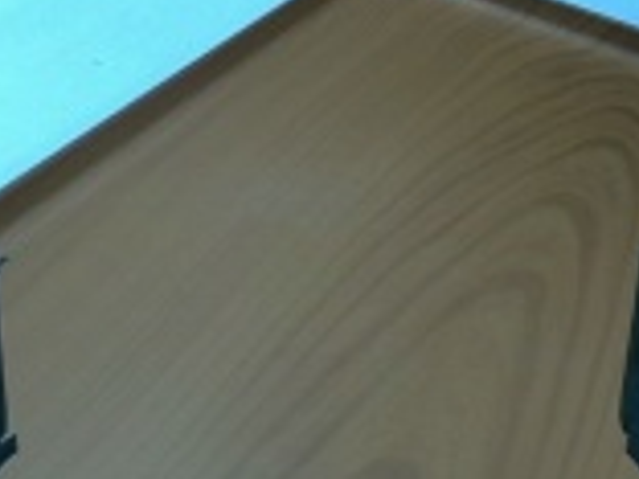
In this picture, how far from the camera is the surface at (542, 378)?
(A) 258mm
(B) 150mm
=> (A)
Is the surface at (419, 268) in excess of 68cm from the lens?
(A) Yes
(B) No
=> (B)
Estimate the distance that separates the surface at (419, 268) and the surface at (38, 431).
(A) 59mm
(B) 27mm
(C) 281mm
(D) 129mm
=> (D)
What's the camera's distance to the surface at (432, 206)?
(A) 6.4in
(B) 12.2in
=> (B)
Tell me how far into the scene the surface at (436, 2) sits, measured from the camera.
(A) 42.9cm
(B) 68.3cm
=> (A)
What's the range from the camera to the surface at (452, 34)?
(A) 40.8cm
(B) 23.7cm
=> (A)
